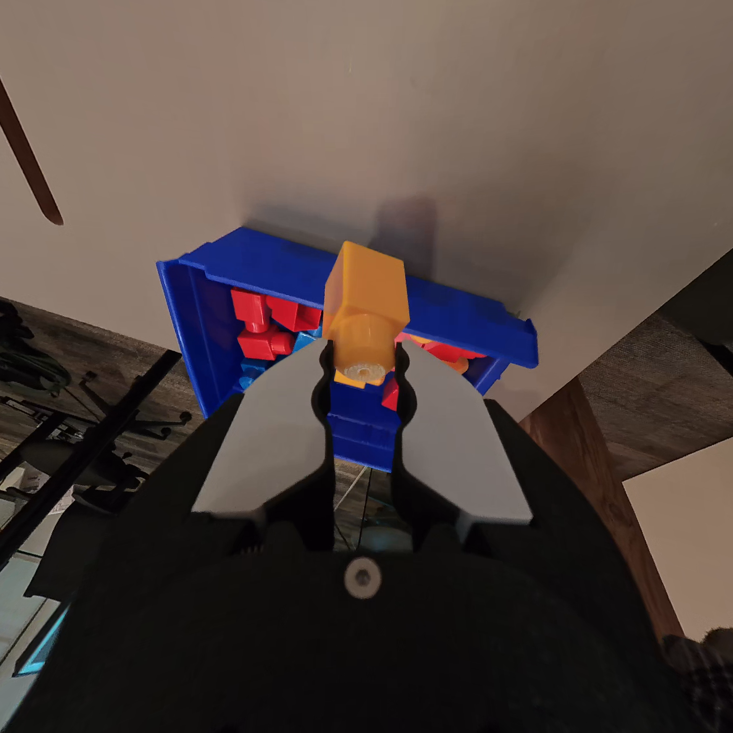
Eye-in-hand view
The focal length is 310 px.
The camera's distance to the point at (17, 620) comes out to 3273 mm.
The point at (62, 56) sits 224 mm from the camera.
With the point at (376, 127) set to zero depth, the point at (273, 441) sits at -145 mm.
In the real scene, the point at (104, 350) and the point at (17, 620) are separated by 3877 mm, point to point.
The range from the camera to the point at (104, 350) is 1756 mm.
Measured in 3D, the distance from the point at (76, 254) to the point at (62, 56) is 193 mm.
